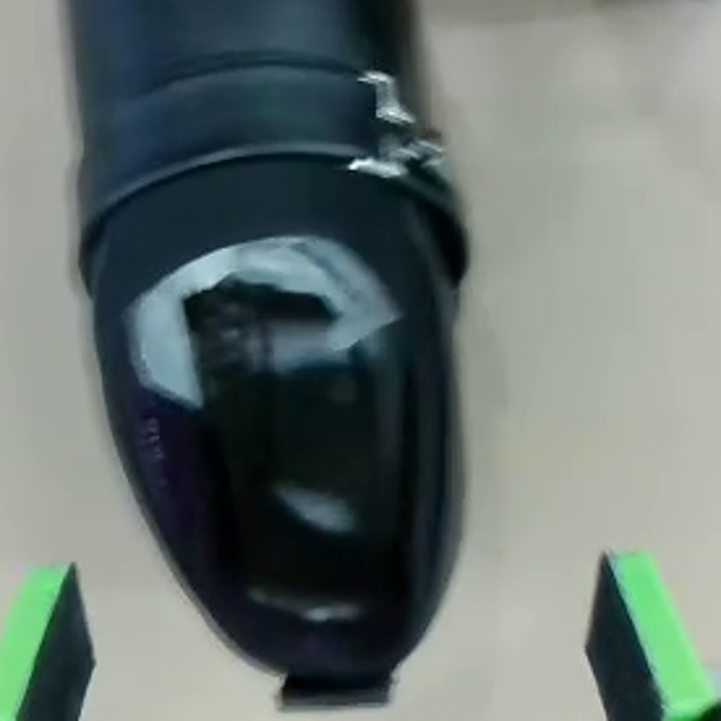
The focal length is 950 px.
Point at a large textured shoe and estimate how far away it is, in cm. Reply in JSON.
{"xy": [270, 218], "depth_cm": 16.7}
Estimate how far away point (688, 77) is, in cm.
25.4
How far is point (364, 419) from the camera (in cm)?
17.8
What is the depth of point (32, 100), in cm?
25.5
